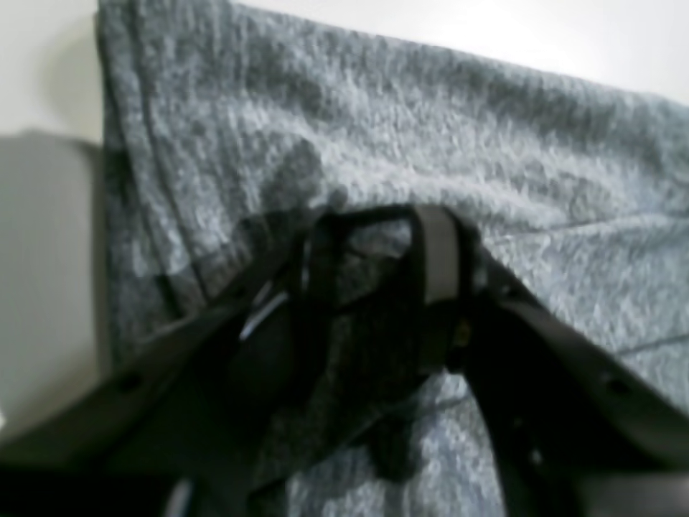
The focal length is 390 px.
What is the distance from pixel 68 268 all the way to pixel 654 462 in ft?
0.466

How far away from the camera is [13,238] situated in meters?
0.118

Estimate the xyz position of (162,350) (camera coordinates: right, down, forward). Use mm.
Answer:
(-31, 16, 71)

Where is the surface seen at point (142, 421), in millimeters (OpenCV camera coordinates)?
(-28, 23, 58)

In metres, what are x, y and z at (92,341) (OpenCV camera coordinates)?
(-0.073, 0.024, 0.121)

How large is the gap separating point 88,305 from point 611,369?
133mm

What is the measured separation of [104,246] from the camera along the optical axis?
119 mm

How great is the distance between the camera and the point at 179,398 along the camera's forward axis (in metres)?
0.065

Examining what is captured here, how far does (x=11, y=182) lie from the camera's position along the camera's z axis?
0.389 ft

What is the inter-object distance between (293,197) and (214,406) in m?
0.064

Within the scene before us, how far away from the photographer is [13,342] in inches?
4.62

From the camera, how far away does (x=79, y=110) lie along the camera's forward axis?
0.401ft

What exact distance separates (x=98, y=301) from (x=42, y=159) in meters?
0.044

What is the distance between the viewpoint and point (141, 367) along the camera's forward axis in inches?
2.64

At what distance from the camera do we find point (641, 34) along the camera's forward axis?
0.172 metres

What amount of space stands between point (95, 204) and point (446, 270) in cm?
10.2

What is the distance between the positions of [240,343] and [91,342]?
0.221 feet

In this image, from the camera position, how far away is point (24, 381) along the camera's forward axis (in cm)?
11.7
